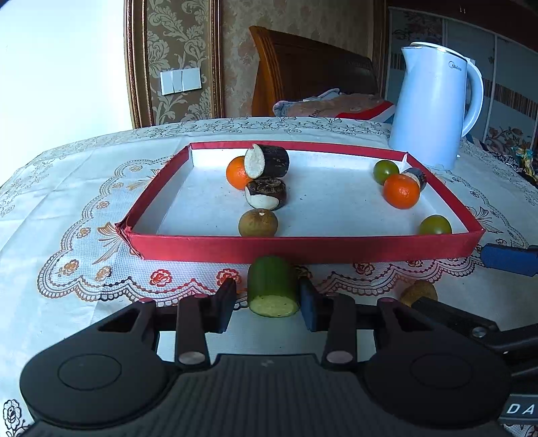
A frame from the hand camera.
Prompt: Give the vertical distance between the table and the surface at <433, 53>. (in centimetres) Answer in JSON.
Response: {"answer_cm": 20.6}

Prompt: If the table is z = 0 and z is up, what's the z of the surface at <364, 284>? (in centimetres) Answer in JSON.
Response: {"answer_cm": 0.0}

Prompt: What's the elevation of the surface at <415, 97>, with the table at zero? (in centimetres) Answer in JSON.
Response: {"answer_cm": 11.2}

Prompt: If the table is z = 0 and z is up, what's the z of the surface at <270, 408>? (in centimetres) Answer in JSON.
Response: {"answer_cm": 8.3}

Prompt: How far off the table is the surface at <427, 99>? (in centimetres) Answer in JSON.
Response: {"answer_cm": 11.6}

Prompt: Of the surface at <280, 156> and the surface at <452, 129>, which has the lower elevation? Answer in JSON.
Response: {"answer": "surface at <280, 156>"}

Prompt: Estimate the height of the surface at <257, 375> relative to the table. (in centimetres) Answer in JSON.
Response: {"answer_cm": 7.8}

